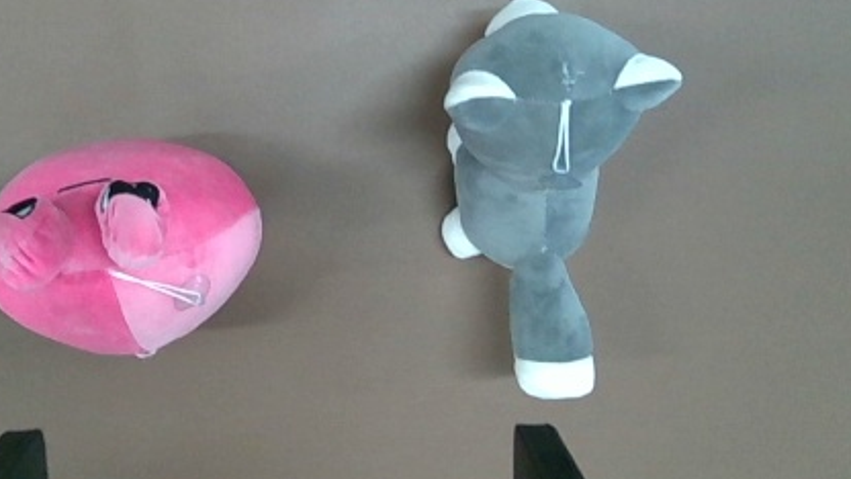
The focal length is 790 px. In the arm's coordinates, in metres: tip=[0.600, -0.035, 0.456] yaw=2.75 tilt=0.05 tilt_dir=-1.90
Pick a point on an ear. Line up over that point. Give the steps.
Ear: pixel (649, 78)
Spot straight below the gripper: (317, 190)
Offset right in the image ≈ 0.197 m
Offset up in the image ≈ 0.080 m
Image right, in the arm's axes = (cos(yaw), sin(yaw)) = (cos(2.75), sin(2.75)) = (-0.924, 0.382)
Image up, in the arm's axes = (-sin(yaw), cos(yaw)) = (-0.382, -0.924)
Move = offset right × image right + offset up × image up = 0.197 × (-0.924, 0.382) + 0.080 × (-0.382, -0.924) = (-0.213, 0.001) m
New position = tip + move = (0.600, -0.035) + (-0.213, 0.001) = (0.387, -0.034) m
Length of the move = √((-0.213)² + 0.001²) = 0.213 m
Lined up before the move (within 0.02 m)? 0.213 ≥ 0.02, so no
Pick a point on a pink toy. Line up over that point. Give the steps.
Pink toy: pixel (113, 246)
Spot straight below the gripper: (317, 190)
Offset right in the image ≈ -0.109 m
Offset up in the image ≈ -0.008 m
Image right, in the arm's axes = (cos(yaw), sin(yaw)) = (cos(2.75), sin(2.75)) = (-0.924, 0.382)
Image up, in the arm's axes = (-sin(yaw), cos(yaw)) = (-0.382, -0.924)
Move = offset right × image right + offset up × image up = -0.109 × (-0.924, 0.382) + (-0.008) × (-0.382, -0.924) = (0.104, -0.034) m
New position = tip + move = (0.600, -0.035) + (0.104, -0.034) = (0.704, -0.069) m
Length of the move = √(0.104² + (-0.034)²) = 0.109 m
Lined up before the move (within 0.02 m)? 0.109 ≥ 0.02, so no
